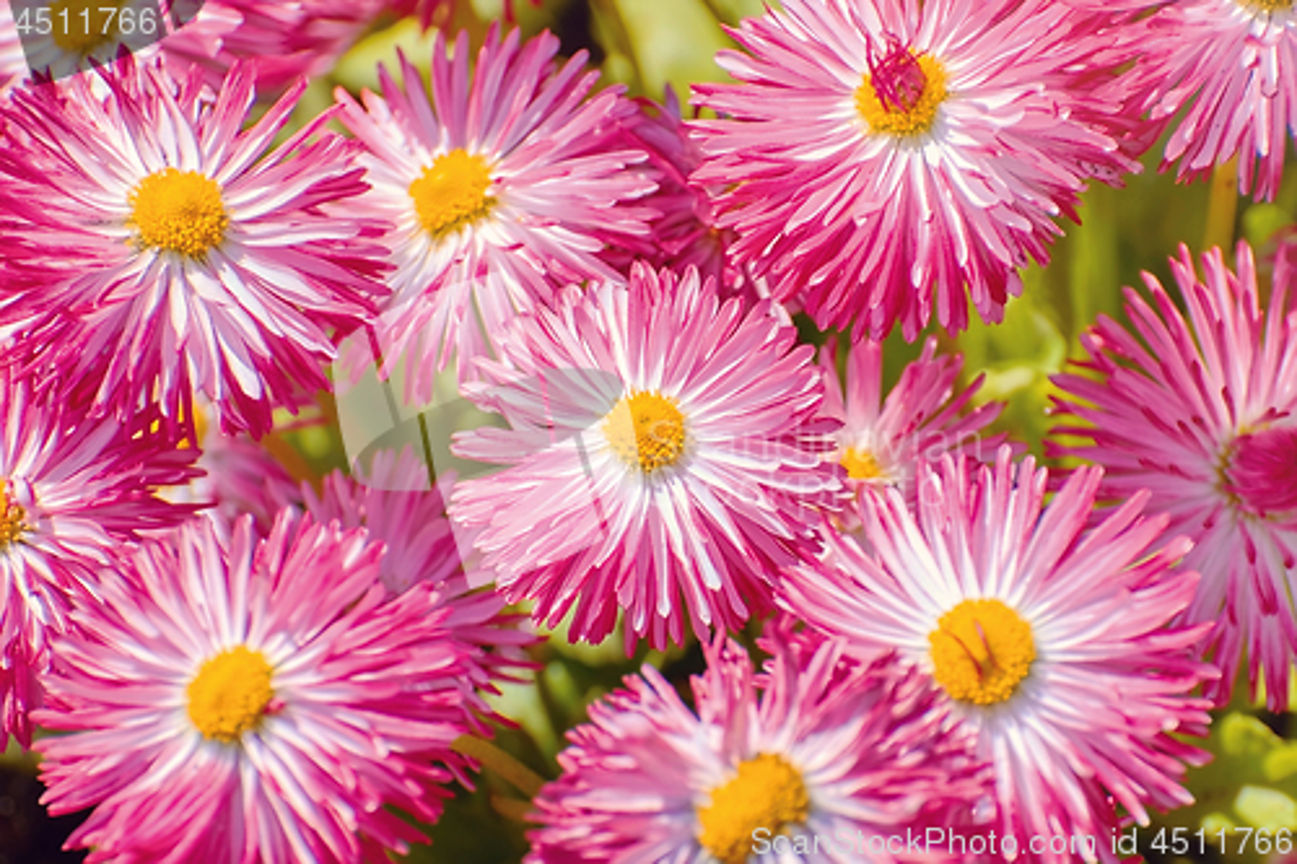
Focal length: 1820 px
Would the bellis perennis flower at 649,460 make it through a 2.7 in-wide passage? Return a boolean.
true

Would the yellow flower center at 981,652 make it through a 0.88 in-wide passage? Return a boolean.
true

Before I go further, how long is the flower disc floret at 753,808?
Measured end to end, the flower disc floret at 753,808 is approximately 0.4 in.

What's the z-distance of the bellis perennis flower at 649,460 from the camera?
The bellis perennis flower at 649,460 sits 7.4 in from the camera.

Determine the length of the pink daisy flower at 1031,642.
The longest measurement of the pink daisy flower at 1031,642 is around 1.6 in.

